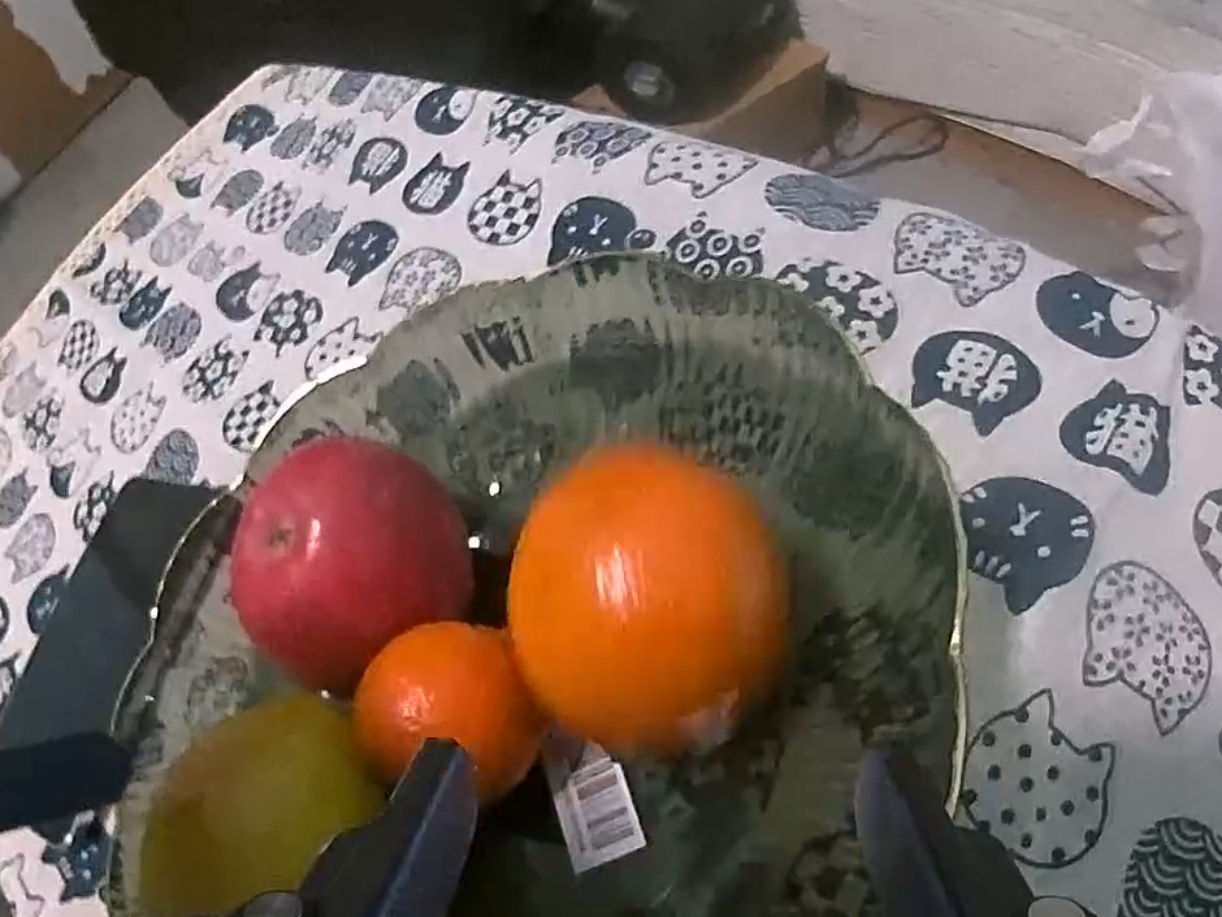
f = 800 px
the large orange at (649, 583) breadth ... 2 inches
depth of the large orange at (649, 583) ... 6 inches
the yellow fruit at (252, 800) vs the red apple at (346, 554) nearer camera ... the yellow fruit
